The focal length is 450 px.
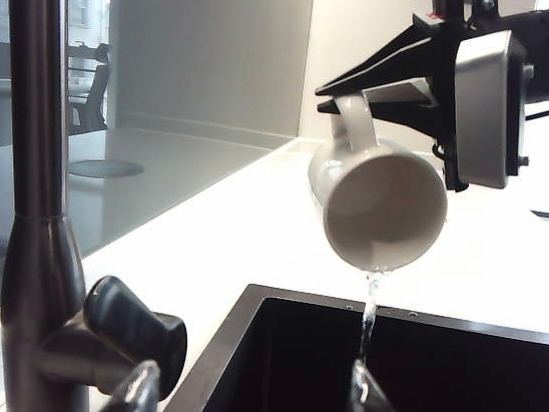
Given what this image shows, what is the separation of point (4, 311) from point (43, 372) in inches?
1.46

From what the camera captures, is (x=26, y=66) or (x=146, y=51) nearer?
(x=26, y=66)

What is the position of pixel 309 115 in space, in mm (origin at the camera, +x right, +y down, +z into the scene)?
(105, -275, 1374)

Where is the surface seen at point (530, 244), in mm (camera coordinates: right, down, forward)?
(433, 65, 753)

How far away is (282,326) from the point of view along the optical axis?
47.5cm

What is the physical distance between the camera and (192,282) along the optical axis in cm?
50.1

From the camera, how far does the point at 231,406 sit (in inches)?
14.88

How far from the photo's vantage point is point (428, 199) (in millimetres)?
329

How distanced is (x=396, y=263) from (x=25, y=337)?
0.23m

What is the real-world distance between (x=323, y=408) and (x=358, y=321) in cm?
10.7

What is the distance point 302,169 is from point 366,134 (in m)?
0.91

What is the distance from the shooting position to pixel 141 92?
48.8 centimetres

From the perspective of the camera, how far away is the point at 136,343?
19.9 centimetres

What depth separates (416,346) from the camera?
17.87 inches

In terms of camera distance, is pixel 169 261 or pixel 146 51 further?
pixel 169 261

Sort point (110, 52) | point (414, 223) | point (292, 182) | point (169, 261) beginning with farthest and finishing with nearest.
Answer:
point (292, 182)
point (169, 261)
point (110, 52)
point (414, 223)

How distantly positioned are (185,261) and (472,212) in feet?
2.14

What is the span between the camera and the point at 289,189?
3.234ft

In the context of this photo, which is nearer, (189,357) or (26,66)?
(26,66)

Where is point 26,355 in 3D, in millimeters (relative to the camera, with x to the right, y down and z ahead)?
(-126, 76, 241)

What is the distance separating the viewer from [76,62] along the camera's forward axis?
38.3 centimetres

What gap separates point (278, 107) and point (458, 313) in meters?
0.72

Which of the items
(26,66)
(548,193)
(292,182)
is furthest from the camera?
(548,193)
